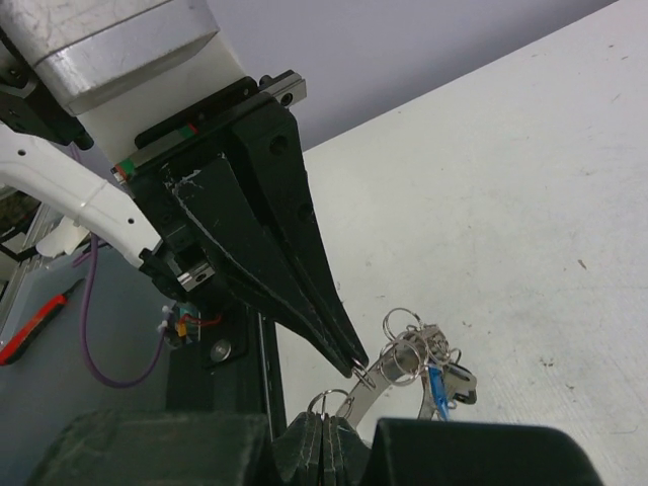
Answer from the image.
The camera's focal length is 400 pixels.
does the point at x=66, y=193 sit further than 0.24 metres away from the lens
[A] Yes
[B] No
A
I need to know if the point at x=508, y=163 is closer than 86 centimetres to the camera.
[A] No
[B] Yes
B
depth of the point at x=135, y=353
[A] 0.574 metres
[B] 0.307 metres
A
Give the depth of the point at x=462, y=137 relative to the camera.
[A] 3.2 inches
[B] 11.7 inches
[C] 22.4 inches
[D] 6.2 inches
C
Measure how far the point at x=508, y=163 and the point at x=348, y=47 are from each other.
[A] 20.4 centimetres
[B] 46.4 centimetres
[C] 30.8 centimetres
C
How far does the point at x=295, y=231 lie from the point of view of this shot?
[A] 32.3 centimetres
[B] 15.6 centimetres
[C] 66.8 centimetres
B
